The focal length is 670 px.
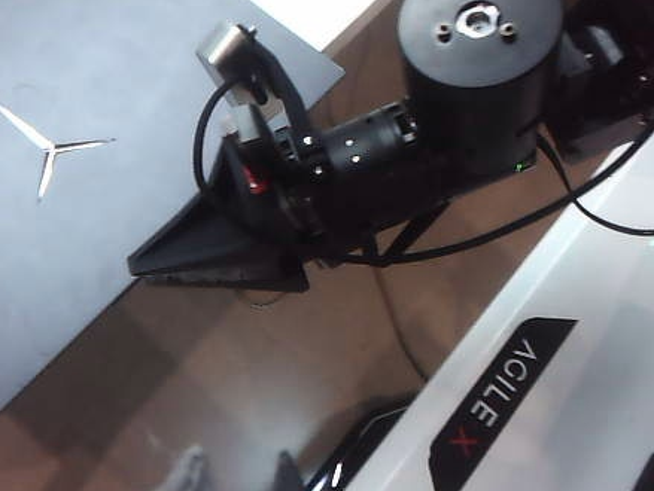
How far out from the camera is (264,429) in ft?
3.629

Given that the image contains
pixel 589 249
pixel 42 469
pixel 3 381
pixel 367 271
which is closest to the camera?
pixel 3 381

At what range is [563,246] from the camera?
46.1cm

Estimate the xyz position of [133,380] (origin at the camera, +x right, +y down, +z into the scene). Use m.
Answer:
(-0.313, 0.218, 1.102)

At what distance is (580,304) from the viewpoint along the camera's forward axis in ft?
1.451

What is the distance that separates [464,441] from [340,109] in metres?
1.071

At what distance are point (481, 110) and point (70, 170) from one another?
0.855ft

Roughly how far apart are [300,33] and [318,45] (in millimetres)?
17

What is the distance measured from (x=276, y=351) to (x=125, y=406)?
0.841 feet

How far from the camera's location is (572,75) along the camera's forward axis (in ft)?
0.912

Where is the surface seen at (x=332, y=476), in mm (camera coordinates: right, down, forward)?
(8, 345, 1033)

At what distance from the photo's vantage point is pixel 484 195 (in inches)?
53.46

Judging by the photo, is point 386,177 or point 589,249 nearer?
point 386,177

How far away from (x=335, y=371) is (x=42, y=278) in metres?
0.834

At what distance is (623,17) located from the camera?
287 mm

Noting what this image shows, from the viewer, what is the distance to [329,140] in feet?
1.008

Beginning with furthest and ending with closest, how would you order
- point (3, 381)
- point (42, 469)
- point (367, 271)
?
point (367, 271) > point (42, 469) > point (3, 381)

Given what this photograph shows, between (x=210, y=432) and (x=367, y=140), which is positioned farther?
(x=210, y=432)

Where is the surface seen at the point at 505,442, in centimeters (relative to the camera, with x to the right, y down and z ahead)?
(10.2, 11.2, 39.5)

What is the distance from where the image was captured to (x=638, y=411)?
416 millimetres

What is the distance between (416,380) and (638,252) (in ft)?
2.478

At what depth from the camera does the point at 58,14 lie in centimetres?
44.2

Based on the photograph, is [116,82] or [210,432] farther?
[210,432]
